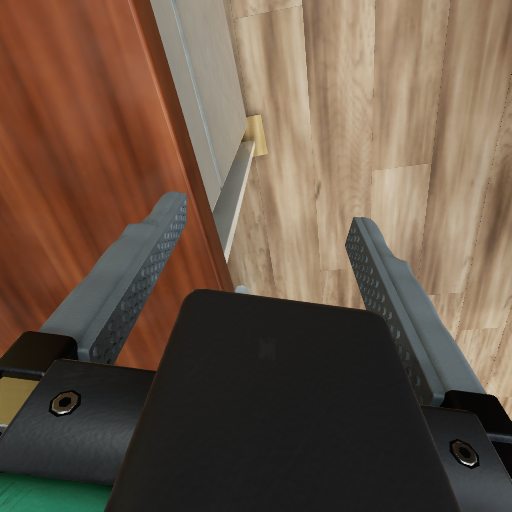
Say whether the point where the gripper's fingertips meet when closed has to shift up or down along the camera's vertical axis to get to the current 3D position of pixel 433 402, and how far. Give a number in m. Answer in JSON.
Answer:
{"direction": "down", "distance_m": 0.053}

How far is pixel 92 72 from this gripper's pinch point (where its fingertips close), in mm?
142

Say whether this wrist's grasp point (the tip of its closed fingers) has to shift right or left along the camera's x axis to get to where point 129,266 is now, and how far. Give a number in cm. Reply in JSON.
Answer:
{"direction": "left", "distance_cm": 4.6}

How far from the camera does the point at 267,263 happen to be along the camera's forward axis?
133.8 cm

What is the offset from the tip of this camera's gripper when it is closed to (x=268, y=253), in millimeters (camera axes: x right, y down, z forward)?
(43, 8, 1145)

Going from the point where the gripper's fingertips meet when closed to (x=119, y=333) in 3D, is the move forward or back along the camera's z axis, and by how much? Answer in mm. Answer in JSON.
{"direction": "back", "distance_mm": 73}

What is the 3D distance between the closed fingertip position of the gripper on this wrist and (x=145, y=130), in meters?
0.11

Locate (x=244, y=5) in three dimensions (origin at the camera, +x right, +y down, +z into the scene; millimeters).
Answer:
(-31, -676, 905)

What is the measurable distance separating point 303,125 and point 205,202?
0.90m

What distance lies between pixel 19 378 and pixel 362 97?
1.12 metres

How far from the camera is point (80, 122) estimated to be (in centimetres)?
21.6

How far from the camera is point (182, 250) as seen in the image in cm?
26.3

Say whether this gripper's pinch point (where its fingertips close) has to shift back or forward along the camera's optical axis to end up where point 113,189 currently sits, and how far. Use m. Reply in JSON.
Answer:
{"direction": "forward", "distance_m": 0.071}

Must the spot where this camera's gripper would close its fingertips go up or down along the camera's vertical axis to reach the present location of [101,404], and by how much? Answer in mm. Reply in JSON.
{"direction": "down", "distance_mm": 43}

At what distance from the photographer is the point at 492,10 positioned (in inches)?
34.68

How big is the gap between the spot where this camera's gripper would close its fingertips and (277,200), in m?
1.04

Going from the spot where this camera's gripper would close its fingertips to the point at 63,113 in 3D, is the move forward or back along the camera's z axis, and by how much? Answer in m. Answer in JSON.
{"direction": "forward", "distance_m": 0.046}

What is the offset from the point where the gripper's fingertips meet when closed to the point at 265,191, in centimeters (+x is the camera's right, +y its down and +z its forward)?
(2.7, -20.9, 101.2)

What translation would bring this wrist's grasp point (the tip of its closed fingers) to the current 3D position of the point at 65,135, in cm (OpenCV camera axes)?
(-13.1, -6.1, 5.3)
